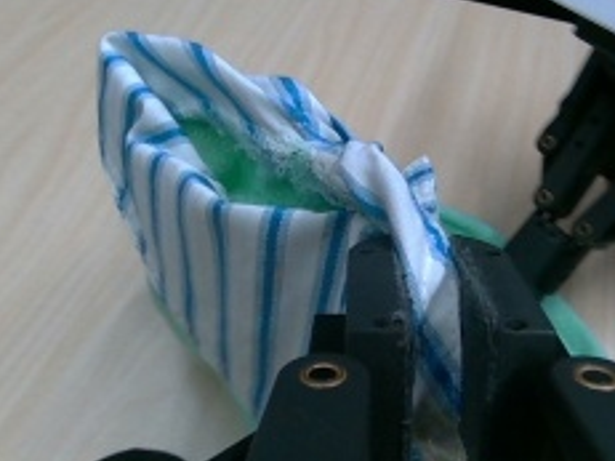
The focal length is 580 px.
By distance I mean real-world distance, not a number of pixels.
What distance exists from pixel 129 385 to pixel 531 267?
0.158 metres

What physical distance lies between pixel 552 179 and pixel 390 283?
0.500 ft

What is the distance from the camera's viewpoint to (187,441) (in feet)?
0.677

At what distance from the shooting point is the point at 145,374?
0.223 m

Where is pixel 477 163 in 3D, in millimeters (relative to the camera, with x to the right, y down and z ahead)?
(89, -35, 295)

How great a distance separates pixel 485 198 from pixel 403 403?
8.57 inches

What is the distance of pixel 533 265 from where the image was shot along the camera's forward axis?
214 mm

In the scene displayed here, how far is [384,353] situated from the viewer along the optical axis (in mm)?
78

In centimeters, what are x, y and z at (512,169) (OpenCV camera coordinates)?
(10.7, -3.2, 29.2)

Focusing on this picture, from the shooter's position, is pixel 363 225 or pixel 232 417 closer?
pixel 363 225

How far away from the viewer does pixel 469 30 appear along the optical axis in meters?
0.372

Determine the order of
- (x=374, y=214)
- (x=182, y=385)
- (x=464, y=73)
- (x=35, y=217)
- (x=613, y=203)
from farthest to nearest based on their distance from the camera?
(x=464, y=73), (x=35, y=217), (x=182, y=385), (x=613, y=203), (x=374, y=214)

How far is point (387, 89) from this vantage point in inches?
13.16

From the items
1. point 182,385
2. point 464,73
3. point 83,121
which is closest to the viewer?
point 182,385

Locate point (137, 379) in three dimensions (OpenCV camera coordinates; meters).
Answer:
(-0.063, 0.056, 0.222)

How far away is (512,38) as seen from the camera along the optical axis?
36.7cm

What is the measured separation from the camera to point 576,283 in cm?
24.7

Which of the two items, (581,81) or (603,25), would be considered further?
(581,81)

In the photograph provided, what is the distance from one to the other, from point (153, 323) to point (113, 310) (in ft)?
0.059

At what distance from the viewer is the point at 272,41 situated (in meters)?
0.364

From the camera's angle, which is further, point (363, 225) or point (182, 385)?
point (182, 385)

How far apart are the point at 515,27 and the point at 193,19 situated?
0.209 metres

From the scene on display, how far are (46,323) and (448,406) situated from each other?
0.632 ft
